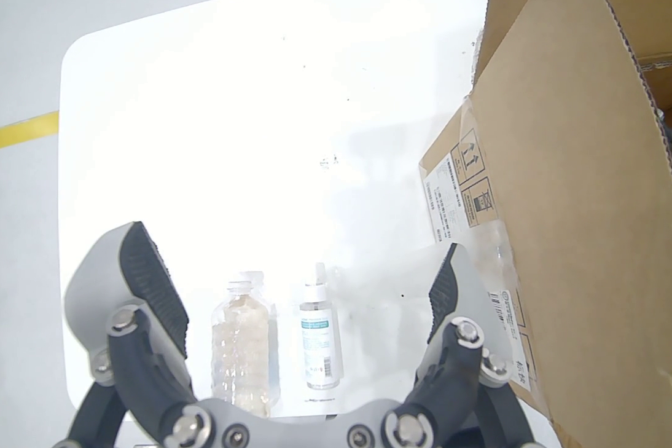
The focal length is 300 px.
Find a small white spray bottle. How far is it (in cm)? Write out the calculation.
Location: (319, 334)
Endpoints: (314, 268), (325, 391)
Span in pixels = √((325 − 314)² + (391 − 268)²) = 123 px
True span ≈ 13.7 cm
Distance from the camera = focal length × true span / span in pixels = 300 × 13.7 / 123 = 33.4 cm
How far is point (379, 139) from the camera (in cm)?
37.6
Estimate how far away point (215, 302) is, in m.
0.39
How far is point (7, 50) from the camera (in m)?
1.23
